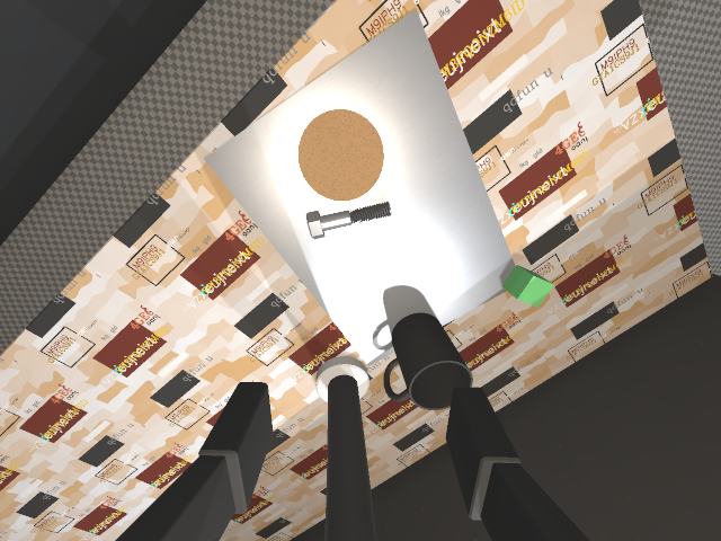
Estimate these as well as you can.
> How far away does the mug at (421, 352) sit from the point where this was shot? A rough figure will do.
I'd estimate 39 cm.
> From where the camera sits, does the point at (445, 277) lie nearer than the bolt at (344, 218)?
No
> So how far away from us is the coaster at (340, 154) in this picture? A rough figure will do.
About 35 cm from the camera.
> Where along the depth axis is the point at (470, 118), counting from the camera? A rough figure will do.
The camera is 36 cm from the point at (470, 118).
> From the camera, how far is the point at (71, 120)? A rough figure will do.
Maybe 71 cm.
